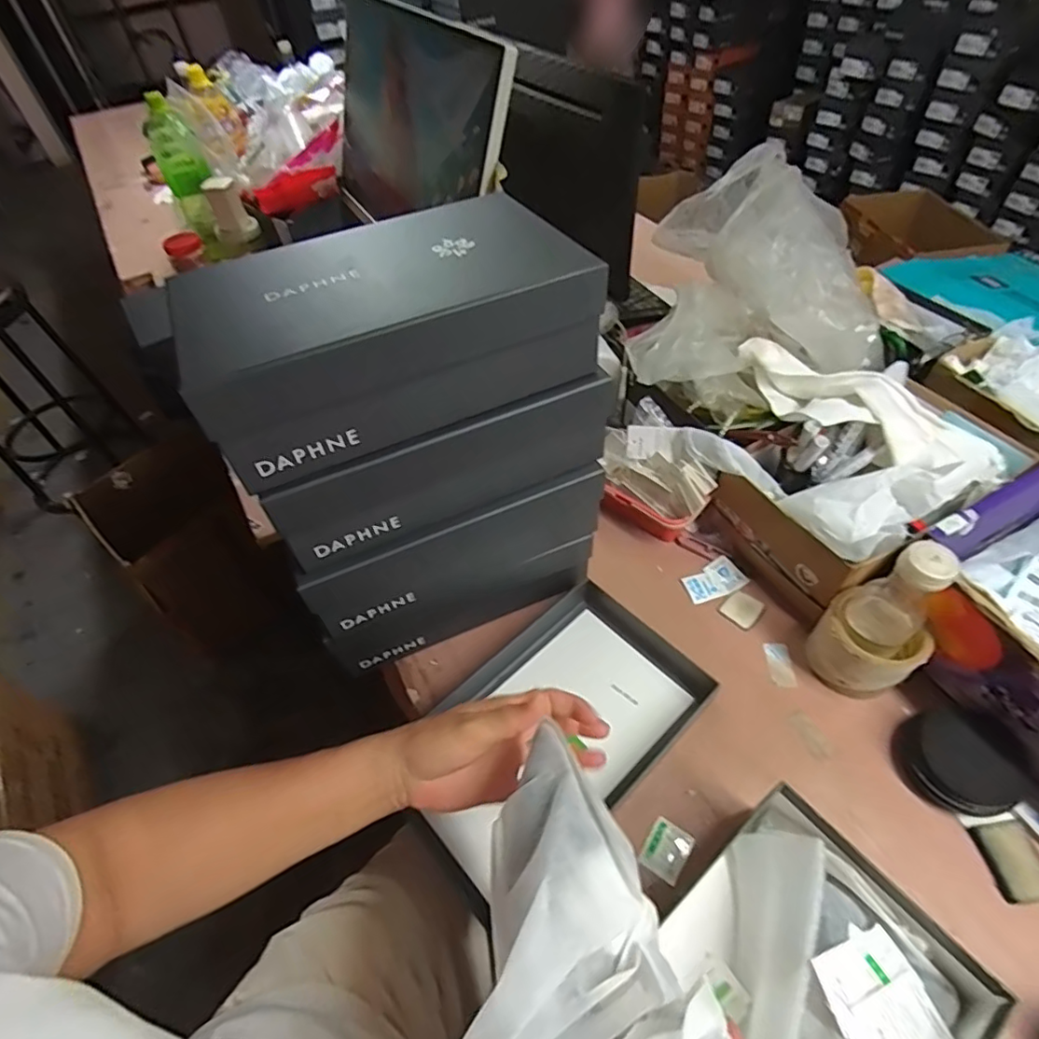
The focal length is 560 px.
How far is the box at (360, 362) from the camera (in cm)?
45.2
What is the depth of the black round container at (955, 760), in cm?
52.7
